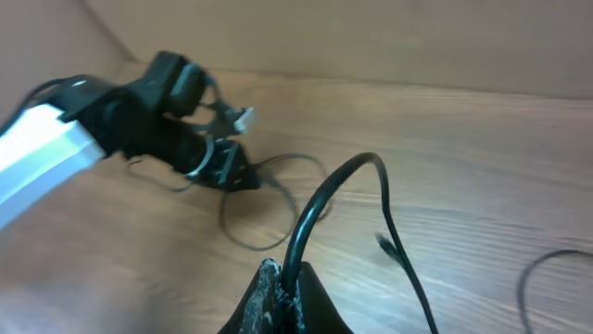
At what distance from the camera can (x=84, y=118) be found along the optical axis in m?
0.282

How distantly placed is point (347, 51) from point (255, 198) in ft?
1.170

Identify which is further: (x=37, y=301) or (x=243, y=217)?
(x=37, y=301)

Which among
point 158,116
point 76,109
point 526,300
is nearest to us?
point 76,109

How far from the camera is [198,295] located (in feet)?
1.848

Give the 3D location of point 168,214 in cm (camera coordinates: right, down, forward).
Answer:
(-28.1, 11.0, 67.0)

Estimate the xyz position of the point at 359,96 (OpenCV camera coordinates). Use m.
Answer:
(0.145, -0.150, 0.660)

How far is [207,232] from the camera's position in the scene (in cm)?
61.9

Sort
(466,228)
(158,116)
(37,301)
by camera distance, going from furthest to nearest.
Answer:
1. (37,301)
2. (466,228)
3. (158,116)

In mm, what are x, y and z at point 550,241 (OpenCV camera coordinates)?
(380, 112, 440)

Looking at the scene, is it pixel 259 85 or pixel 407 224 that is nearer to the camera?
pixel 407 224

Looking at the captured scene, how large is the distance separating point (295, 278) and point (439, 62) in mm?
594

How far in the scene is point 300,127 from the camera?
0.670 metres

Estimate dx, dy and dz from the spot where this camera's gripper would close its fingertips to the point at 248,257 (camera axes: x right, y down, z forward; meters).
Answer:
(-0.085, 0.139, 0.473)

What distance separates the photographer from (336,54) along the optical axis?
0.635 meters

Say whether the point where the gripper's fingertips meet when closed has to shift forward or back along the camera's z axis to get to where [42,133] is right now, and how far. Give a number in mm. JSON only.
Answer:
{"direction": "forward", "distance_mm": 175}

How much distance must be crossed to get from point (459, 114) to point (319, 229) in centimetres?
34.6

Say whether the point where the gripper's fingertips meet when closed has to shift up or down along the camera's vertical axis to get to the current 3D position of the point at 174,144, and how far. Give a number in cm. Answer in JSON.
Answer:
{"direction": "up", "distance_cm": 6.1}

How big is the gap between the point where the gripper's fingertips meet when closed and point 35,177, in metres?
0.290

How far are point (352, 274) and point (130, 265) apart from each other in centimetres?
47.1

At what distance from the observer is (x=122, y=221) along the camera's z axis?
699 millimetres

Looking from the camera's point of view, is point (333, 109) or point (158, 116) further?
point (333, 109)

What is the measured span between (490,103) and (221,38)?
60.0 cm

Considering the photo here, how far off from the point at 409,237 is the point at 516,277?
0.154 meters

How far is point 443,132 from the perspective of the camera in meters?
0.566

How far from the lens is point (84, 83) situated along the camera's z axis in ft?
1.027

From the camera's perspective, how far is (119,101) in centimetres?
30.2
